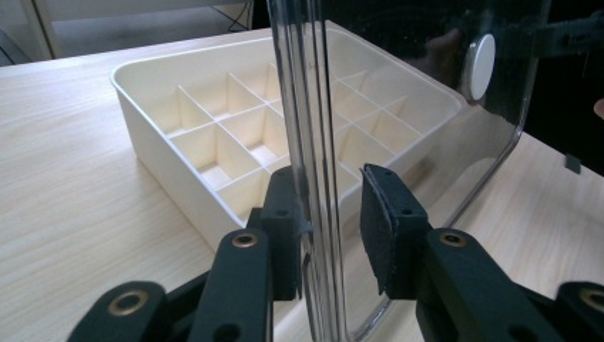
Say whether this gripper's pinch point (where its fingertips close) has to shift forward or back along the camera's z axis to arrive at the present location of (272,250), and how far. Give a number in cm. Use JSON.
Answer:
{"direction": "back", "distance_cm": 3.6}

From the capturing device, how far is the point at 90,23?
1.582 meters

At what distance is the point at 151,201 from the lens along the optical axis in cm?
25.2

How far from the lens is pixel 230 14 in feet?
7.043

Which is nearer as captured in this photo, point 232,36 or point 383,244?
point 383,244

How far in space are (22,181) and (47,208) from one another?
36 mm

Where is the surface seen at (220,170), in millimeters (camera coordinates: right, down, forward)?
(-76, -1, 287)

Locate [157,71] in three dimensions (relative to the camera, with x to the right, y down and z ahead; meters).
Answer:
(-0.125, -0.086, 0.265)

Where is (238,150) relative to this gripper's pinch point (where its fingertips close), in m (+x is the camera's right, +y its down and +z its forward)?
(-0.062, -0.025, 0.142)

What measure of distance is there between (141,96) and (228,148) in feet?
0.288

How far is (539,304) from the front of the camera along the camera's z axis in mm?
60

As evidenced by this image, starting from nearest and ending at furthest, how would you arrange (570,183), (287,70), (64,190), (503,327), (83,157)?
(503,327) → (287,70) → (64,190) → (83,157) → (570,183)

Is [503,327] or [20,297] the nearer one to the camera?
[503,327]

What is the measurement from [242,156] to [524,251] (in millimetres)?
297

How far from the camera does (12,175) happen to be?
24.0 cm

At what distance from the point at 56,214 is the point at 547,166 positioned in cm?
57.6

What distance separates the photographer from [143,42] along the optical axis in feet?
5.236

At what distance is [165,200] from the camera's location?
0.256m

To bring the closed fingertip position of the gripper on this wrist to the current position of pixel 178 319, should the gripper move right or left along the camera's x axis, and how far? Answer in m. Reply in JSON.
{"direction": "left", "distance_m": 0.035}

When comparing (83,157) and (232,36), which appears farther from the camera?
(232,36)

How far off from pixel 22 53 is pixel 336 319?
1.706 m

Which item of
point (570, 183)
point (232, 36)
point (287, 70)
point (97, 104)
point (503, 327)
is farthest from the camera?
point (232, 36)

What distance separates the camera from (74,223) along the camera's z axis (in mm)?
225

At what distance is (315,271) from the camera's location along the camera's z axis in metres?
0.090

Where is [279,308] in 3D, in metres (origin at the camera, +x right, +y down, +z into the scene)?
(-0.016, 0.097, 0.217)

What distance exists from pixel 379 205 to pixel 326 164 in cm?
1.8

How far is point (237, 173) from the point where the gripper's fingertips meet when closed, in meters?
0.171
